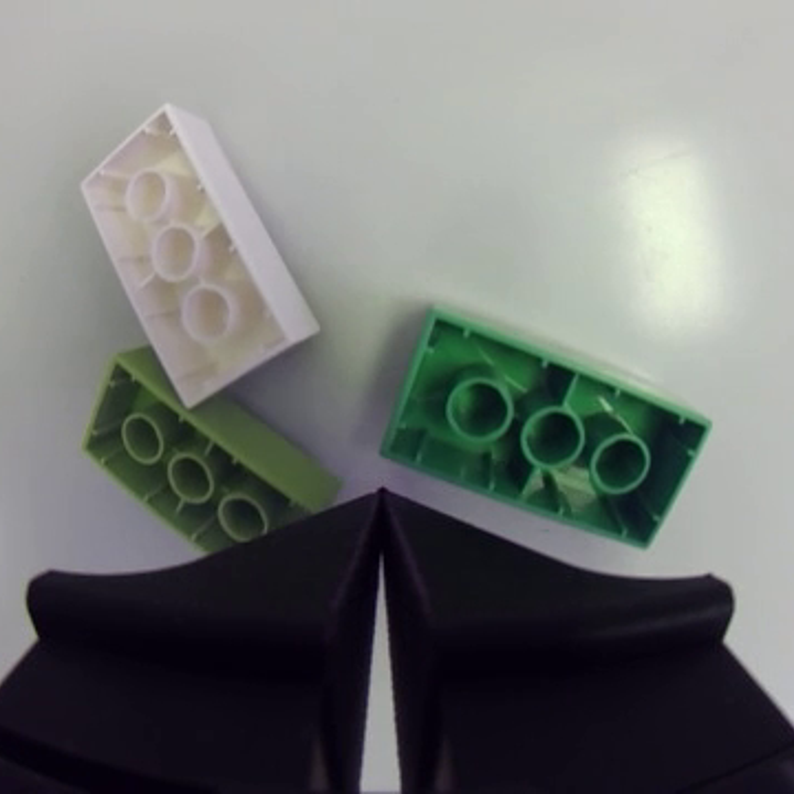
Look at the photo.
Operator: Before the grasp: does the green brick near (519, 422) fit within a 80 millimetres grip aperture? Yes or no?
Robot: yes
